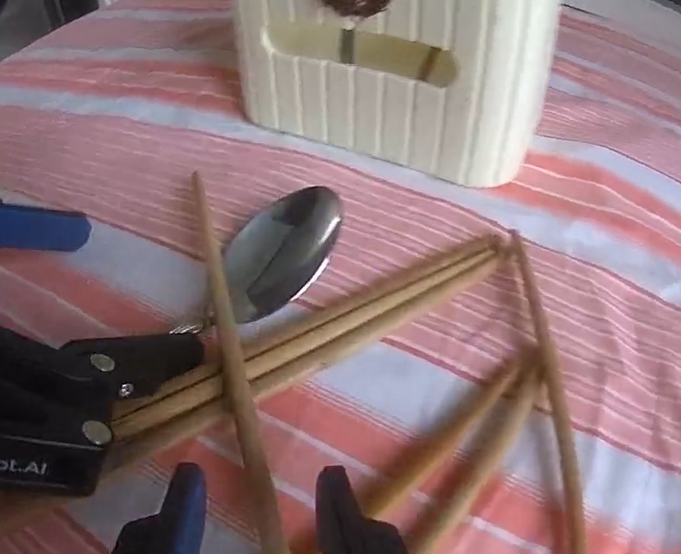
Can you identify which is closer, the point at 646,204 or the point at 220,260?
the point at 220,260

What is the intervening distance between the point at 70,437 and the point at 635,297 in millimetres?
216

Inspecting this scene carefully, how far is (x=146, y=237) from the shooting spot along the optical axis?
0.210m

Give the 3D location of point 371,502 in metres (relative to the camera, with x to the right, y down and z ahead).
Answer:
(0.010, 0.063, 0.133)

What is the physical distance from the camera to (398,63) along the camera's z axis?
0.213 m

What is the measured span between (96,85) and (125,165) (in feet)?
0.440

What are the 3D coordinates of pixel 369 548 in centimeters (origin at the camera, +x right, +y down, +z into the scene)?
(0.7, 5.0, 8.5)

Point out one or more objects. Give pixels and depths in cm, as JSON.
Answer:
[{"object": "cream holder", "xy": [399, 47], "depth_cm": 20.6}]

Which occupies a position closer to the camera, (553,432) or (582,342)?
(553,432)

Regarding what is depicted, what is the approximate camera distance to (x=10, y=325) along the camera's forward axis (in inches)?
6.88

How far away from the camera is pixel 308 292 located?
189mm

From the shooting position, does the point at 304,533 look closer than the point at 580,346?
Yes

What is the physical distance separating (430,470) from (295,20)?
20.1cm

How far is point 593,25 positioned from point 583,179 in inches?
15.34

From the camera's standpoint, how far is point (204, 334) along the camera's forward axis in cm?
17.2

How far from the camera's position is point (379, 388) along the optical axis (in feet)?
0.531

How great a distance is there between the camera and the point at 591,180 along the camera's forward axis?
0.818 ft

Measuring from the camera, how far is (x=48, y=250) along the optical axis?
20.5cm
